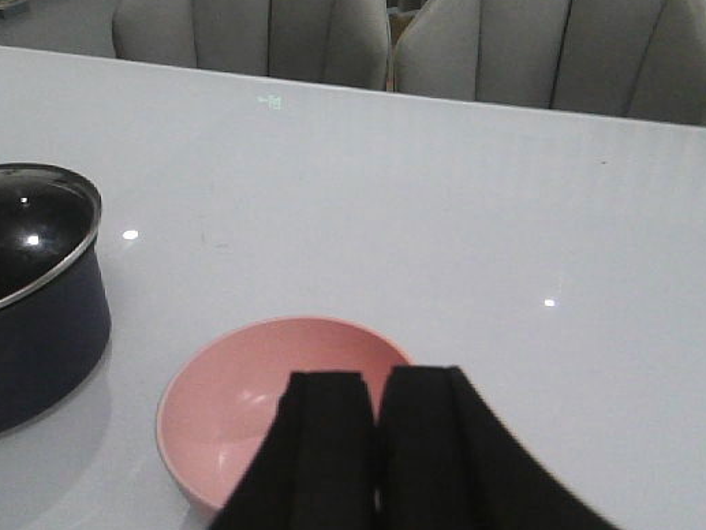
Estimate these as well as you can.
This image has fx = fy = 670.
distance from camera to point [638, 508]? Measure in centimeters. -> Close to 35.3 cm.
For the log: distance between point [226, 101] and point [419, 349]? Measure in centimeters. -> 50.0 cm or so.
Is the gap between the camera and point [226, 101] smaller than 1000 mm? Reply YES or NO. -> YES.
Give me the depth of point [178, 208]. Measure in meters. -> Close to 0.614 m.
